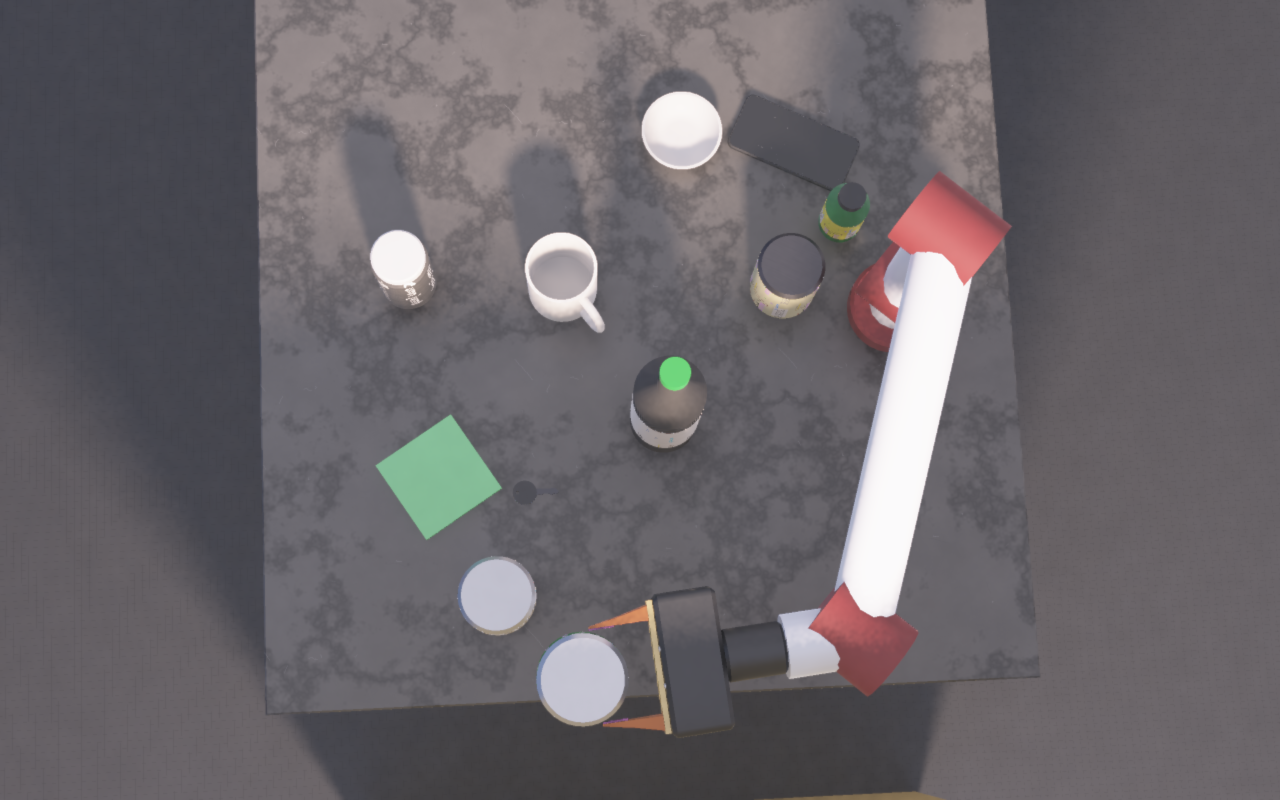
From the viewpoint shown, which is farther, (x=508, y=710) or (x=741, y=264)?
(x=508, y=710)

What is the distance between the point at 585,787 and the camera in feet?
9.691

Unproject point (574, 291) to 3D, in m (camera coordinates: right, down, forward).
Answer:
(-0.074, -0.123, 2.120)

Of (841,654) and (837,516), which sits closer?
(841,654)

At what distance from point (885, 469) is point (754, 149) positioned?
0.564 meters

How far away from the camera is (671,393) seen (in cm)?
184.0

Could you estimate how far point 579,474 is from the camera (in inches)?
82.31

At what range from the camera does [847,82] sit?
2173 millimetres

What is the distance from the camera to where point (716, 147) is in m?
2.128

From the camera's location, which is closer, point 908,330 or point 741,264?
point 908,330

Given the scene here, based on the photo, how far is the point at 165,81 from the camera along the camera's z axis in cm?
312.3

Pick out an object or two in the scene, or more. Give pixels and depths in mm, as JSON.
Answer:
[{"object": "can", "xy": [497, 595], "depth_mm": 2032}]

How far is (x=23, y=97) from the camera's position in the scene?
3.112 metres

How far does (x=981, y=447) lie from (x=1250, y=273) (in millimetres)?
1222

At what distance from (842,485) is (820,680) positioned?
0.218m

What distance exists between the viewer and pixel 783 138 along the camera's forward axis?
2151 millimetres

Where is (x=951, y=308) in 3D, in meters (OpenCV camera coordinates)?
(0.286, -0.084, 1.715)

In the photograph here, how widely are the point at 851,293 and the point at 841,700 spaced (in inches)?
42.26
